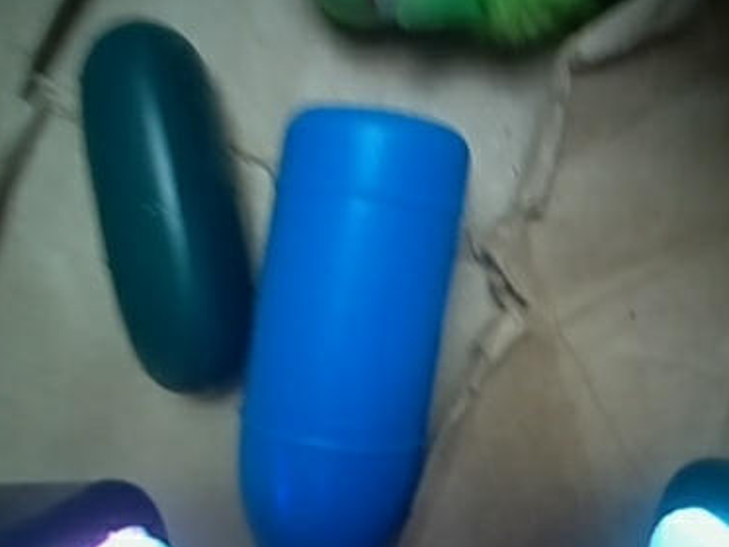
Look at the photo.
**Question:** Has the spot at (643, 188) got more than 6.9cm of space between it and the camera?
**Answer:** yes

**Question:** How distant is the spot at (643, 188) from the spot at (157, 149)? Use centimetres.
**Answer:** Just about 9.4cm.

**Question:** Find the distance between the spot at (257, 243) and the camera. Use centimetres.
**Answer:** It's about 13.6cm away.

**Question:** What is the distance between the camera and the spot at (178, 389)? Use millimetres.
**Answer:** Depth: 126mm.

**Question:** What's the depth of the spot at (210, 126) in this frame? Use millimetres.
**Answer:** It's roughly 126mm from the lens.

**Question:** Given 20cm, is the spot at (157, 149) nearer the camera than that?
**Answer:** yes

